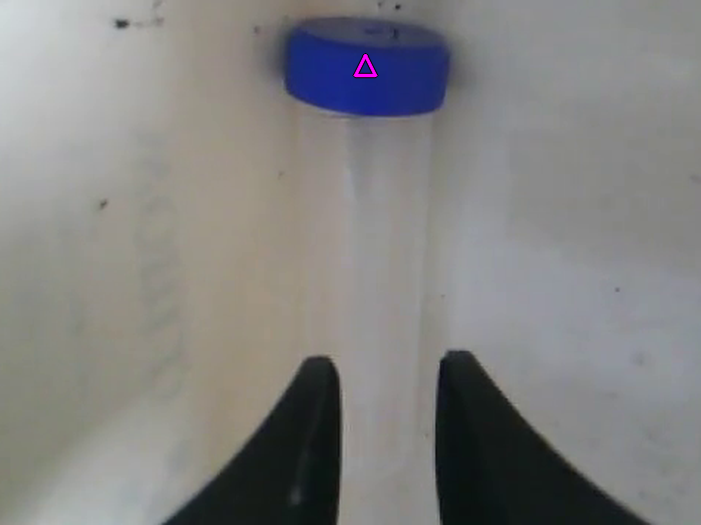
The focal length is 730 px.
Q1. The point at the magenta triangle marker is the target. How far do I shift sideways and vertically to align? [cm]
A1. left 0.3 cm and up 5.1 cm

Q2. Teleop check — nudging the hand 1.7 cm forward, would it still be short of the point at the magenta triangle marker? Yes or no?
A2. yes

